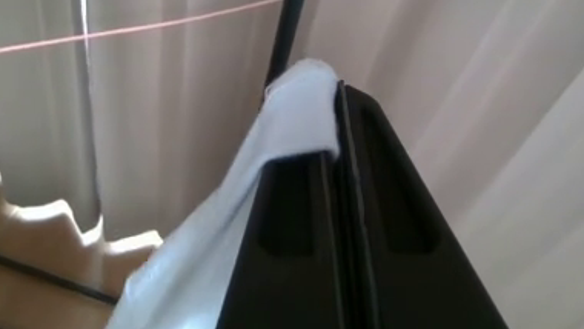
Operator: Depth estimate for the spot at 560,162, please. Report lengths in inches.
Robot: 33.0
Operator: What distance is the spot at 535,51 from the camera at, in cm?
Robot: 70.5
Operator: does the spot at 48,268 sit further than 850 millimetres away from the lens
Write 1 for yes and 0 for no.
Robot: 1
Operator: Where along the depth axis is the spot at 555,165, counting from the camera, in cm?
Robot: 84.8
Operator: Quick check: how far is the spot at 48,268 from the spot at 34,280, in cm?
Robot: 4.5
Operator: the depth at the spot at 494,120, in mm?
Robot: 821
